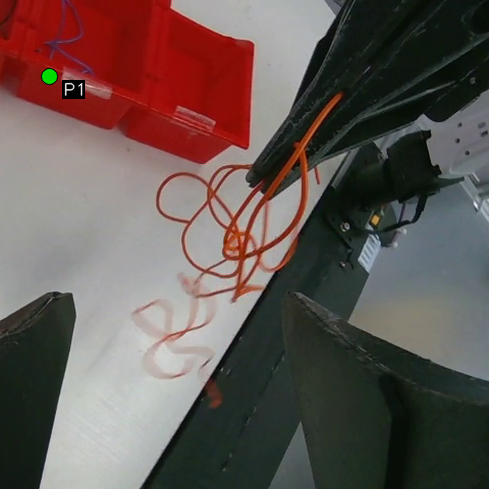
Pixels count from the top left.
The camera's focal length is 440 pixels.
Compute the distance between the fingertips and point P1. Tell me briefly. Distance from the fingertips to point P1: 12.4 inches.
